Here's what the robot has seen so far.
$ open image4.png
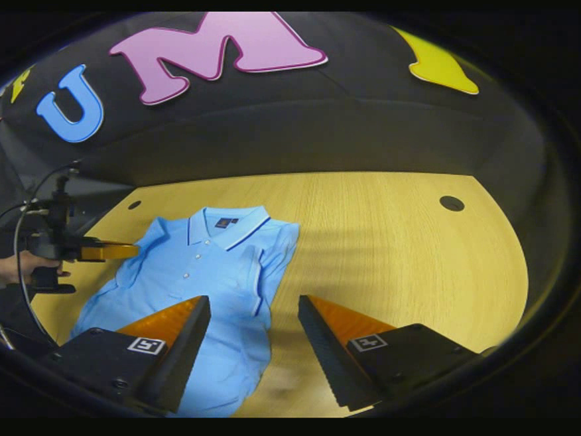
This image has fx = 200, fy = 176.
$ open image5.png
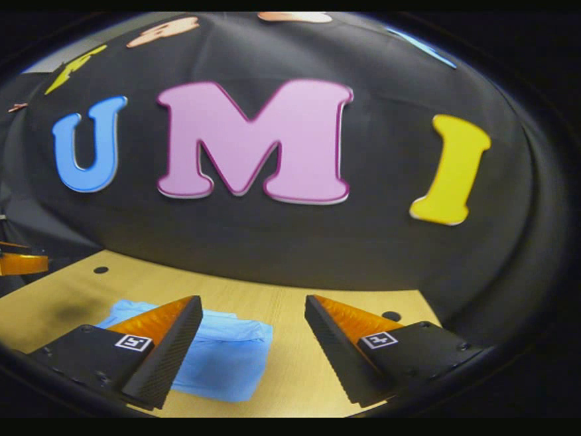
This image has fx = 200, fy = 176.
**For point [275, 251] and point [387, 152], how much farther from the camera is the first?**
12.7 centimeters

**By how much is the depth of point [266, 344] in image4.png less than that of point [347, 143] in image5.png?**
12.8 centimeters

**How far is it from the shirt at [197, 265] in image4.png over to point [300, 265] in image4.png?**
17.6 centimeters

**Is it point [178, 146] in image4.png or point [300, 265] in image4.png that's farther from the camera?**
point [178, 146] in image4.png

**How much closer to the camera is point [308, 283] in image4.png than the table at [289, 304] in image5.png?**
22.5 centimeters

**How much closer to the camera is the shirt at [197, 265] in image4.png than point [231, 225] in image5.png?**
10.3 centimeters

